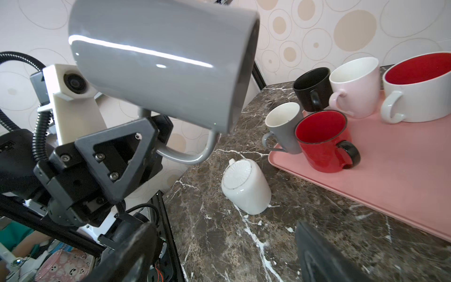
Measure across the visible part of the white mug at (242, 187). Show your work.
True size ≈ 8.6 cm
Edge pixels: (226, 197), (263, 175)
Apparent size = √((263 - 226)² + (197 - 175)²) = 43 px
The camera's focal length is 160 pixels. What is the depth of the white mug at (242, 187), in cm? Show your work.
Depth = focal length · true size / apparent size = 160 · 8.6 / 43 = 32.0 cm
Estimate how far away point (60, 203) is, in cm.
13.7
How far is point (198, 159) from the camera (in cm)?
13.7
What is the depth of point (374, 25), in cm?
42.6
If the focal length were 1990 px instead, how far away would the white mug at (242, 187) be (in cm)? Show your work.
Depth = focal length · true size / apparent size = 1990 · 8.6 / 43 = 398.0 cm
